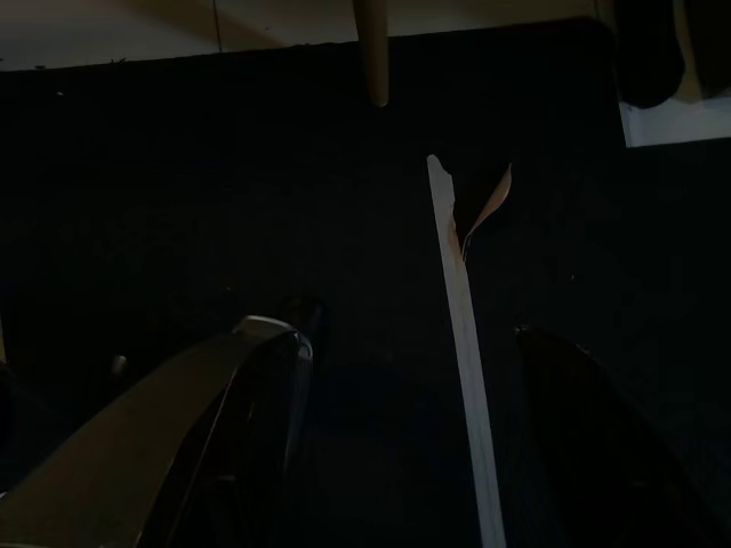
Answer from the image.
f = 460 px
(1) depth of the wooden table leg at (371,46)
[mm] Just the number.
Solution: 525
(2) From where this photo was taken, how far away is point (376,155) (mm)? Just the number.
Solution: 659
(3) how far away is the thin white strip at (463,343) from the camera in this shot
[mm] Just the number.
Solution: 634
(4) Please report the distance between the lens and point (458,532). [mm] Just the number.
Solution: 627
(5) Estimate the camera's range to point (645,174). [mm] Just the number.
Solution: 666
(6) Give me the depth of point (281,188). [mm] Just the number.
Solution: 664
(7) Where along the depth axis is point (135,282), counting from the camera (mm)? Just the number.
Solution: 636
